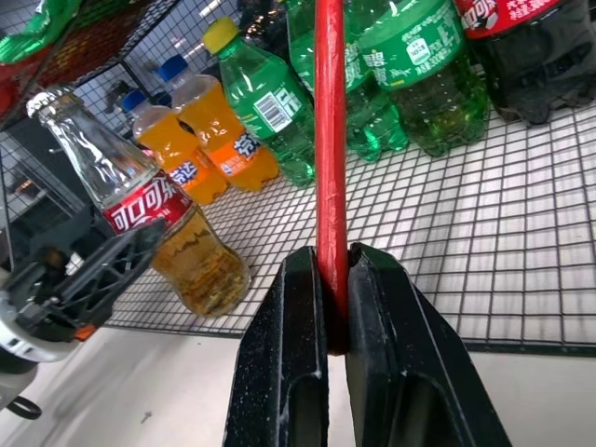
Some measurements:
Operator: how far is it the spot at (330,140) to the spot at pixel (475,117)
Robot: Estimated: 8.3 inches.
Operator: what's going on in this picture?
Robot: a black gripper holds a long thin stick in front of a wire mesh shelf lined with soda bottles, while another robot gripper is next to a bottle on the left.
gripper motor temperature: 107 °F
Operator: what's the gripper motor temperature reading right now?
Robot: 107 °F
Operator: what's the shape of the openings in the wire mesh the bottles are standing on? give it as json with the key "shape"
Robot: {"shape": "square"}
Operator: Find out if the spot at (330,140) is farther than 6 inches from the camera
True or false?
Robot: False
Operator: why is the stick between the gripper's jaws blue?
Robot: it isn't blue, the stick between the jaws is red.
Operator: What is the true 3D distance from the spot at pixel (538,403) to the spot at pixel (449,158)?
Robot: roughly 7.3 inches
